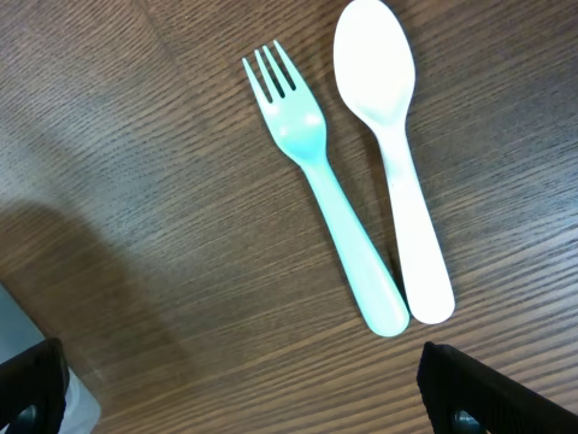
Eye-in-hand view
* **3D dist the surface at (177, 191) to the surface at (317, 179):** 3.0 inches.
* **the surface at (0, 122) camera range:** 7.9 inches.
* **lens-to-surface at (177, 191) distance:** 8.1 inches.
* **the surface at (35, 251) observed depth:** 8.8 inches.
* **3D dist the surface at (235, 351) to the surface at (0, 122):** 7.4 inches.
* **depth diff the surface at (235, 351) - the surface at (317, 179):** 1.7 inches.
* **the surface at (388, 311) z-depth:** 8.2 inches.
